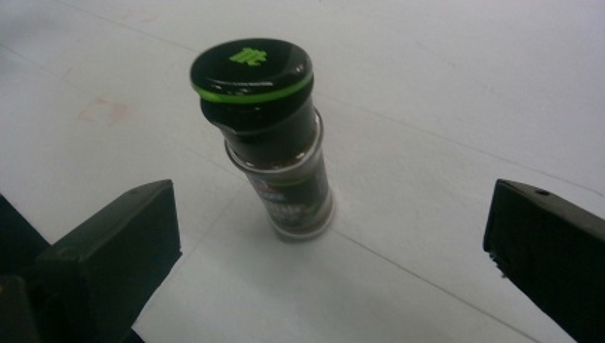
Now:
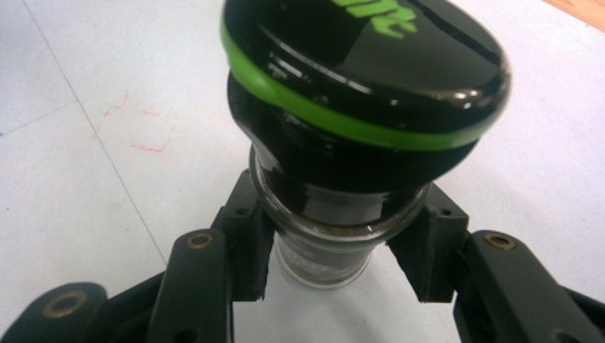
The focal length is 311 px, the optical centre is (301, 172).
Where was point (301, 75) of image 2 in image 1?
moved
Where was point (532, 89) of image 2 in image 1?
out of view
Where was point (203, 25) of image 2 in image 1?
out of view
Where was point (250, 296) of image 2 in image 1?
on the gripper
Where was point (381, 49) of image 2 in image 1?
on the gripper
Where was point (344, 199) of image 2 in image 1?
on the gripper
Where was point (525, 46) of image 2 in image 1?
out of view
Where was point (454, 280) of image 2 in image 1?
on the gripper
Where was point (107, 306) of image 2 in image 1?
on the gripper
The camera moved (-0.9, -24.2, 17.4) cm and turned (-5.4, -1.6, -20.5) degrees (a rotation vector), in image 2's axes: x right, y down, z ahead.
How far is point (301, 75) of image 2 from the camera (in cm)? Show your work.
Match in image 1: it moved, so can't triangulate
Depth: about 4.2 cm
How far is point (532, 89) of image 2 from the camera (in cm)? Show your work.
Match in image 1: out of view, so can't triangulate
Depth: about 18.0 cm
